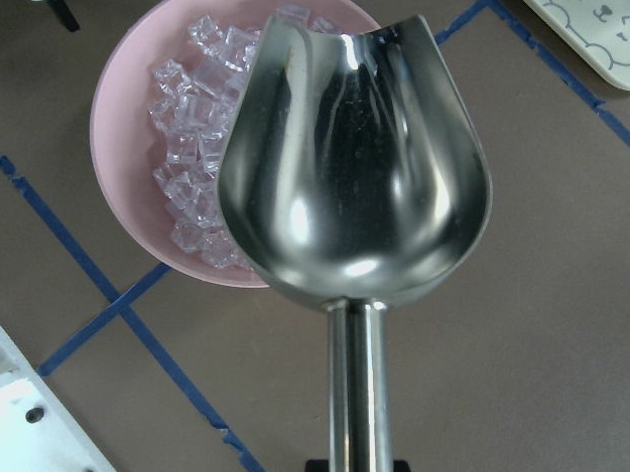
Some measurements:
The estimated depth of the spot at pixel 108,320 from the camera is 0.362 m.
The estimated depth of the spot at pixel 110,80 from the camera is 0.288 m.
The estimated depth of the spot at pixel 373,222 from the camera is 0.129 m.
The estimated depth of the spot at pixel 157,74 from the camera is 0.319 m.
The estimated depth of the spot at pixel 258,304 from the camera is 0.363 m.
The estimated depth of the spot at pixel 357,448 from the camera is 0.108 m.
